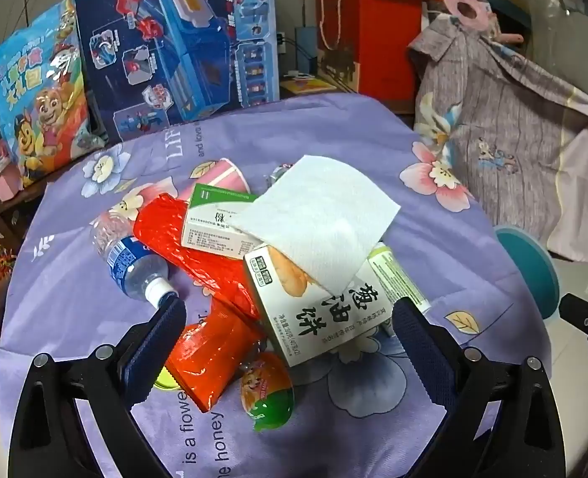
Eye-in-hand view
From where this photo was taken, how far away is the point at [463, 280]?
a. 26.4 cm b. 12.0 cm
a
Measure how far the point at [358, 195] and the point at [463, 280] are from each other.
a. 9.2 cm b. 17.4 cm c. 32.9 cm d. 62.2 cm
b
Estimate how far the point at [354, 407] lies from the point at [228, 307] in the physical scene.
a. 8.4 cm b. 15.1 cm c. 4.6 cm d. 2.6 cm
b
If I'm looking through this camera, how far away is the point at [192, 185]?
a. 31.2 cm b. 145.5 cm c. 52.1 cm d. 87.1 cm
a
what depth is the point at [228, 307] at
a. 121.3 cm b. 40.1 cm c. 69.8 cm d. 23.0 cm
d
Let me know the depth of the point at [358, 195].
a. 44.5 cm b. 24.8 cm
b
